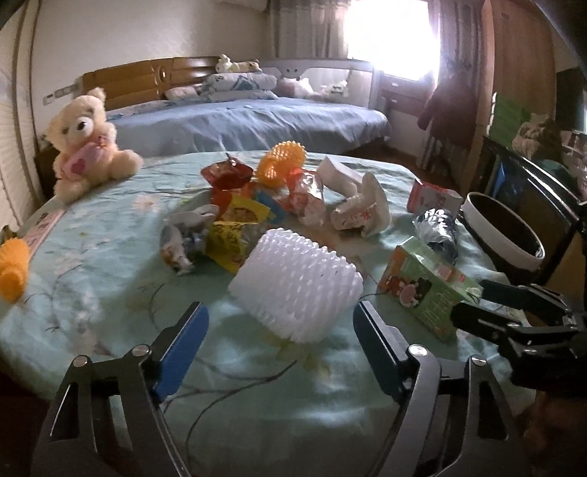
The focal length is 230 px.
The pale green cloth seen at (101, 281) has a depth from the camera of 16.8 centimeters.
Depth-wise, point (375, 81) exceeds point (315, 278) by 143.6 centimeters.
The distance separating the bed seen at (252, 122) and the pale green cloth seen at (101, 281) is roughly 60.9 centimeters.
Of the pair the bed seen at (252, 122) and point (426, 178), the one farther out is point (426, 178).
In camera coordinates, point (122, 195) has a depth of 30.8 centimeters.
From the viewpoint of this photo, point (401, 110) is 218.1 centimeters away.
Depth comparison of point (261, 318) and point (122, 113): the farther is point (122, 113).
